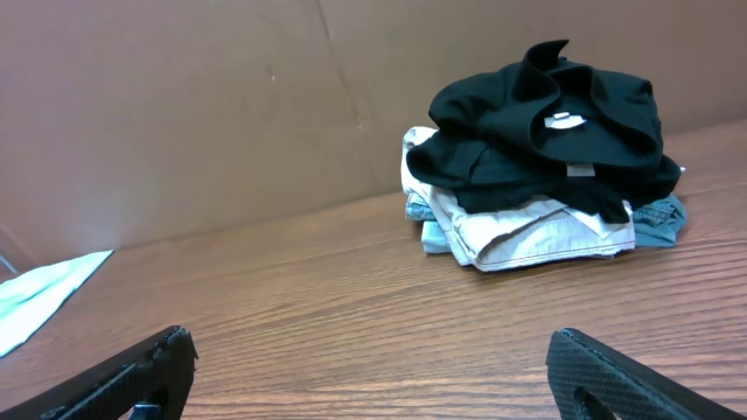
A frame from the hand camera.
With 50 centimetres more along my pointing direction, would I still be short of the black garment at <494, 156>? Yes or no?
no
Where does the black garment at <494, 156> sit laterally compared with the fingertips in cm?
About 12 centimetres to the right.
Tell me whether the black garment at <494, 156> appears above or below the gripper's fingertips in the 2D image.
In the 2D image, the black garment at <494, 156> is above the gripper's fingertips.
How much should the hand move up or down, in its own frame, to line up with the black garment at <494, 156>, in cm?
It's 4 centimetres down.
